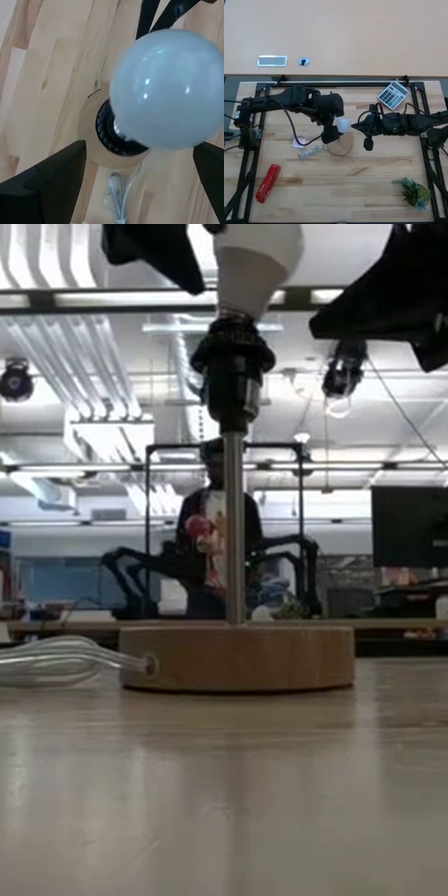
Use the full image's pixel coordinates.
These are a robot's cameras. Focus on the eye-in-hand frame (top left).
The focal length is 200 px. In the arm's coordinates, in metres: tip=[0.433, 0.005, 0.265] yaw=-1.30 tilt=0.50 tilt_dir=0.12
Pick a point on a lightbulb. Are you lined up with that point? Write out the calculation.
Lightbulb: at (171, 89)
Where the gripper would land: (141, 148)
Error right in the picture ≈ 0.007 m
Error up in the picture ≈ 0.024 m
Picture right, in the arm's axes = (cos(yaw), sin(yaw)) = (cos(-1.30), sin(-1.30)) = (0.267, -0.964)
Picture up, in the arm's axes = (-sin(yaw), cos(yaw)) = (0.964, 0.267)
Move = error right × picture right + error up × picture up = 0.007 × (0.267, -0.964) + 0.024 × (0.964, 0.267) = (0.025, 0.000) m
Target = tip + move = (0.433, 0.005) + (0.025, 0.000) = (0.458, 0.005) m
Length of the move = √(0.025² + 0.000²) = 0.025 m
Lined up (within 0.02 m)? 0.025 ≥ 0.02, so no
